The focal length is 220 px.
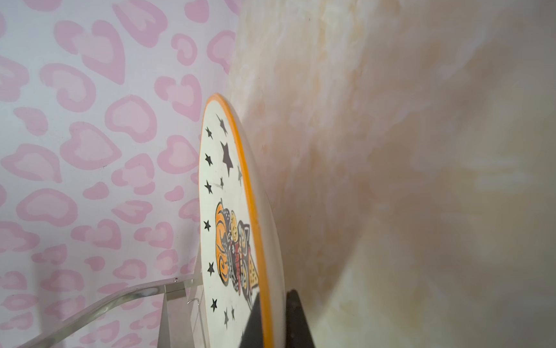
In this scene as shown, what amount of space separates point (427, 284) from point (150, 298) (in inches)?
24.25

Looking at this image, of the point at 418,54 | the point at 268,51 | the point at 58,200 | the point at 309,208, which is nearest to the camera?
the point at 418,54

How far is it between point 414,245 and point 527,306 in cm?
4.0

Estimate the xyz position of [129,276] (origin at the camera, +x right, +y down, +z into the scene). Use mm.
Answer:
(-333, 214, 469)

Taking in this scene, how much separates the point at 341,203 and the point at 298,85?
0.109 metres

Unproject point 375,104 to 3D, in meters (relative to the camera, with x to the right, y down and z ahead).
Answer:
(0.060, -0.039, 0.135)

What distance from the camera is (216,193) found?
7.04 inches

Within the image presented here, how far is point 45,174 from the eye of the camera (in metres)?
0.325

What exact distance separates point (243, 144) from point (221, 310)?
15.5 centimetres

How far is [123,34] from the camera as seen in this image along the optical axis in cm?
30.0

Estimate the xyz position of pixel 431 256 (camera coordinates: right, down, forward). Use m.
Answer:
(0.074, 0.037, 0.105)

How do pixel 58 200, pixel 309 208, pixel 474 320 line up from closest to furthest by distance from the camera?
pixel 474 320 → pixel 309 208 → pixel 58 200

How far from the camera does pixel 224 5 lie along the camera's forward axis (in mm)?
342

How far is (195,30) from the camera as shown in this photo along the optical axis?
0.337 m

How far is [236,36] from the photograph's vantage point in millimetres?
339

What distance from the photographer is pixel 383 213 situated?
4.95 inches

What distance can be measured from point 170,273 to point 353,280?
513 millimetres

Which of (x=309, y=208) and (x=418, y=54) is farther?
(x=309, y=208)

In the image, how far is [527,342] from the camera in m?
0.079

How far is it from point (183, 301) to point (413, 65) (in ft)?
1.332

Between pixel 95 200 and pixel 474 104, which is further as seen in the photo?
pixel 95 200

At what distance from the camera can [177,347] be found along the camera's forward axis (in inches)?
11.44
